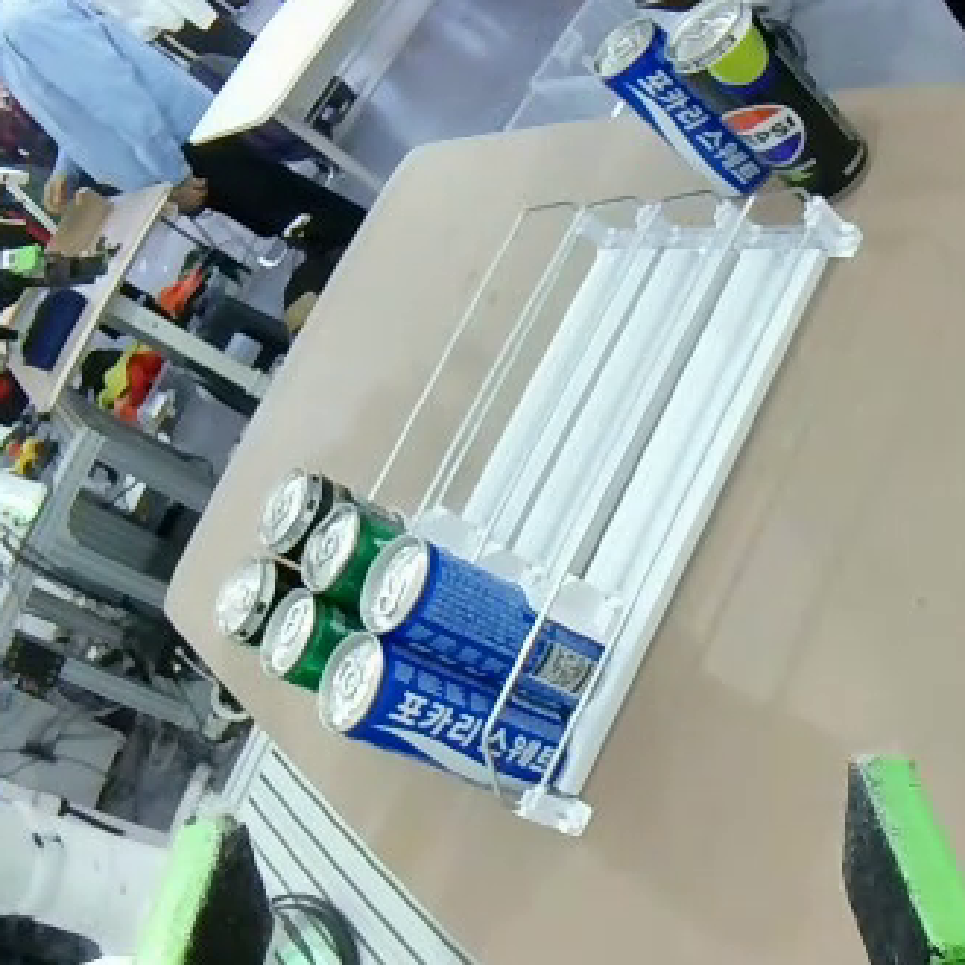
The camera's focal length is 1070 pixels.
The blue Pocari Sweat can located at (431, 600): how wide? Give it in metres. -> 0.049
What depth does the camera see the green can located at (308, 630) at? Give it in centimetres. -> 54.9
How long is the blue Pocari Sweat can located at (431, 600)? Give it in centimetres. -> 13.2
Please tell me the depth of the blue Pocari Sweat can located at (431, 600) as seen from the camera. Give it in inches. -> 19.6
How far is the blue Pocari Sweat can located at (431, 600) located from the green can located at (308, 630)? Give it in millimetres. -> 96
